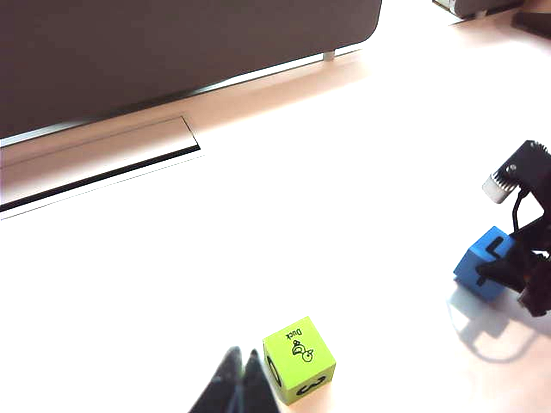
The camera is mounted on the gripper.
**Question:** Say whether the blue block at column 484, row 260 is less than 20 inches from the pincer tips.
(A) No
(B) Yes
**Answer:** B

